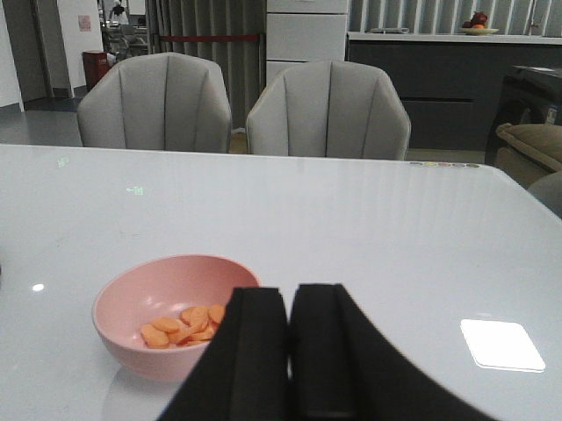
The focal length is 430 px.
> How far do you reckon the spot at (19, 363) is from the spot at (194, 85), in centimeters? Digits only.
113.0
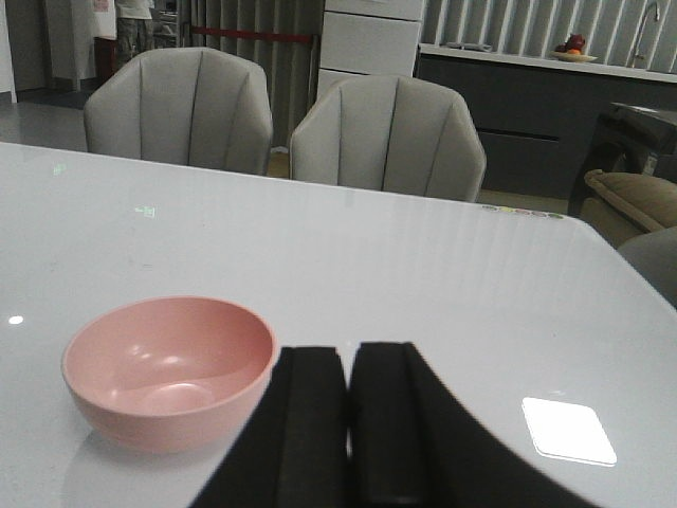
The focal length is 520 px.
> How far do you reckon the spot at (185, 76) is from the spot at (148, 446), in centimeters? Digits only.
125.7
